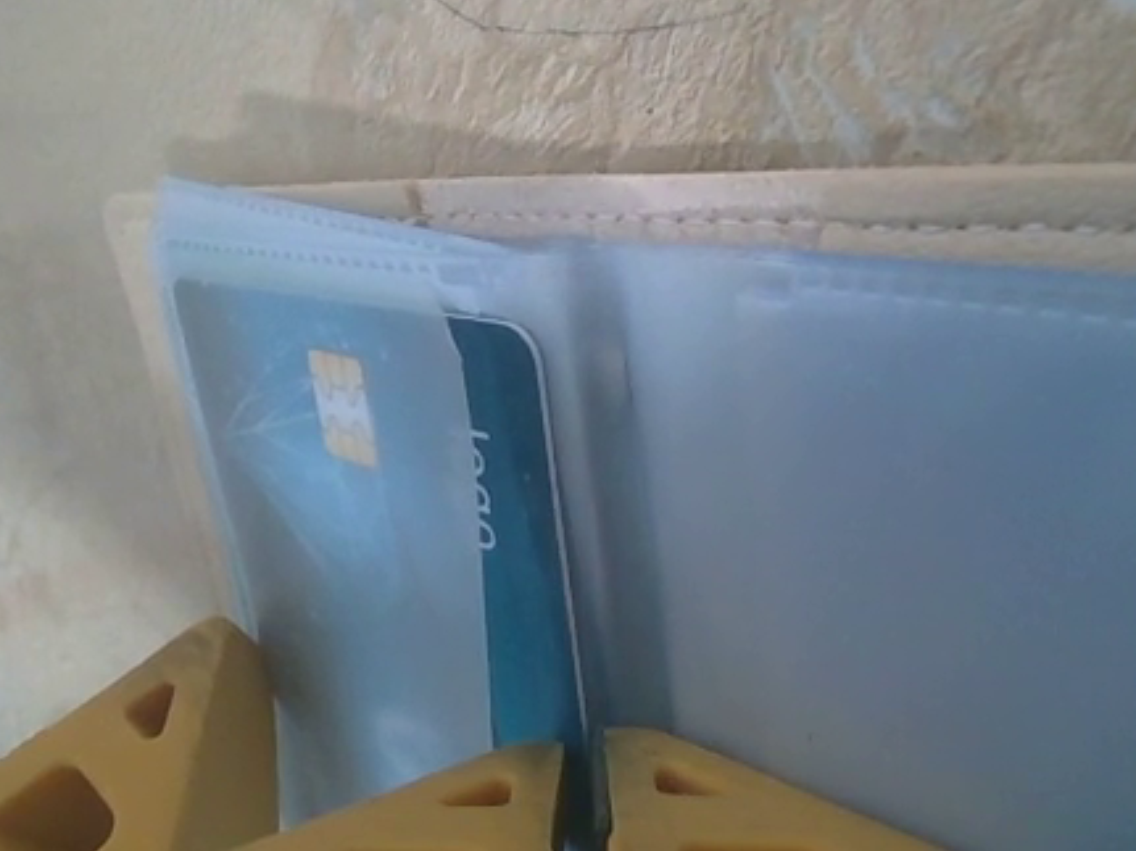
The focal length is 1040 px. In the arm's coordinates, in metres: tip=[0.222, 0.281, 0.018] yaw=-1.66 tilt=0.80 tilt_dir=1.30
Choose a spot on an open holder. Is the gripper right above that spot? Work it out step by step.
Open holder: pixel (929, 204)
Where the gripper would land: (622, 758)
Error right in the image ≈ 0.024 m
Error up in the image ≈ 0.053 m
Image right, in the arm's axes = (cos(yaw), sin(yaw)) = (cos(-1.66), sin(-1.66)) = (-0.089, -0.996)
Image up, in the arm's axes = (-sin(yaw), cos(yaw)) = (0.996, -0.089)
Move = error right × image right + error up × image up = 0.024 × (-0.089, -0.996) + 0.053 × (0.996, -0.089) = (0.051, -0.029) m
New position = tip + move = (0.222, 0.281) + (0.051, -0.029) = (0.273, 0.252) m
Distance to move = √(0.051² + (-0.029)²) = 0.059 m
Lined up (within 0.02 m)? 0.059 ≥ 0.02, so no
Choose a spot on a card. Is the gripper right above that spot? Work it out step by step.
Card: pixel (512, 546)
Where the gripper would land: (622, 758)
Error right in the image ≈ -0.005 m
Error up in the image ≈ 0.023 m
Image right, in the arm's axes = (cos(yaw), sin(yaw)) = (cos(-1.66), sin(-1.66)) = (-0.089, -0.996)
Image up, in the arm's axes = (-sin(yaw), cos(yaw)) = (0.996, -0.089)
Move = error right × image right + error up × image up = -0.005 × (-0.089, -0.996) + 0.023 × (0.996, -0.089) = (0.023, 0.003) m
New position = tip + move = (0.222, 0.281) + (0.023, 0.003) = (0.245, 0.284) m
Distance to move = √(0.023² + 0.003²) = 0.023 m
Lined up (within 0.02 m)? 0.023 ≥ 0.02, so no
